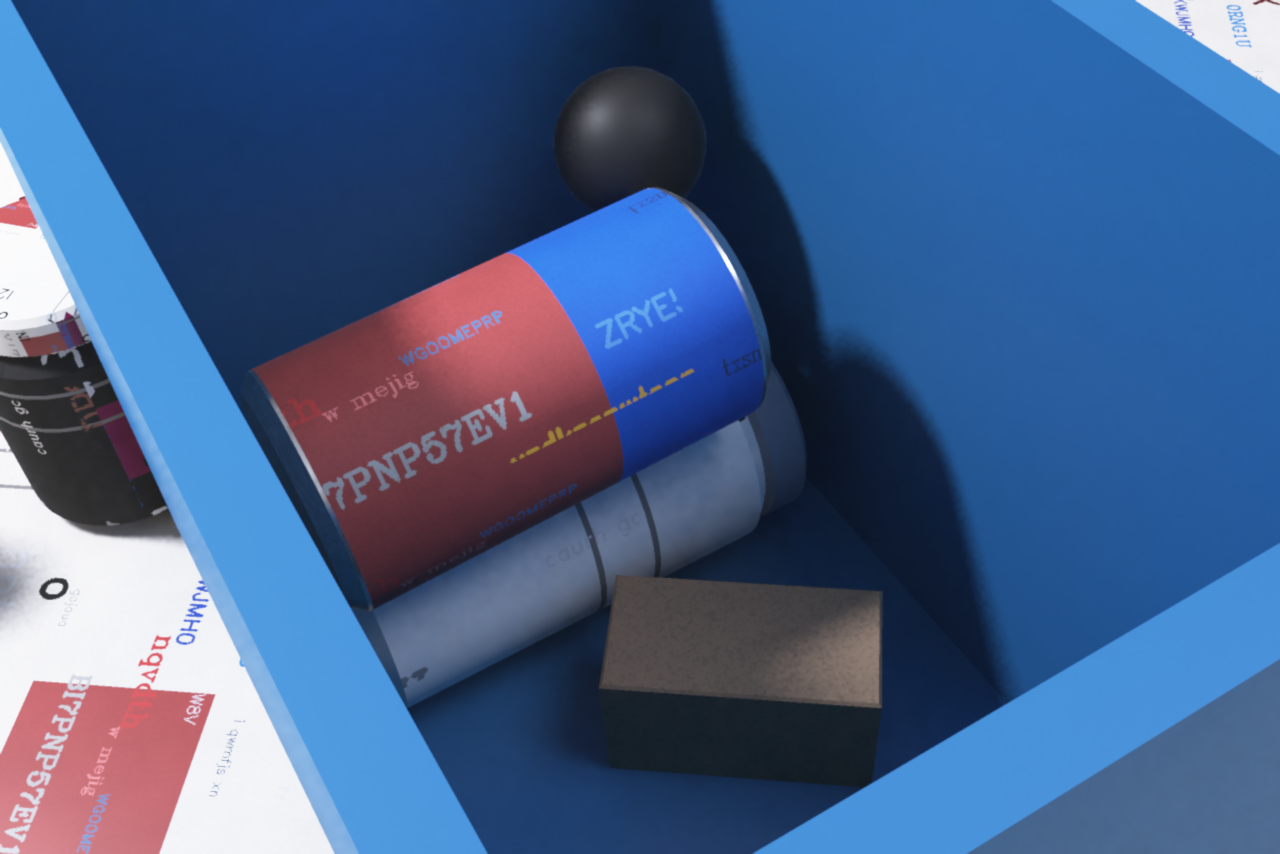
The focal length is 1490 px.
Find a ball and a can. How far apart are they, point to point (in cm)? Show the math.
Ball: pixel (628, 137), depth ≈ 39.7 cm
Can: pixel (510, 392), depth ≈ 34.9 cm
Gap across the image ≈ 7.4 cm
Depth gap = 39.7 - 34.9 = 4.8 cm
Total distance = √(gap across the image² + depth gap²) = √(7.4² + 4.8²) = 8.8 cm
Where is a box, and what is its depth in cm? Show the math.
Location: (743, 680)
Edge pixels: (601, 672), (881, 689)
Apparent size = √((881 - 601)² + (689 - 672)²) = 281 px
Physical size ≈ 7.4 cm
Depth = focal length · physical size / apparent size = 1490 · 7.4 / 281 = 39.2 cm
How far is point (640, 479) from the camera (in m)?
0.419
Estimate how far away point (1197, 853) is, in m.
0.234
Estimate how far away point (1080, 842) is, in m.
0.196
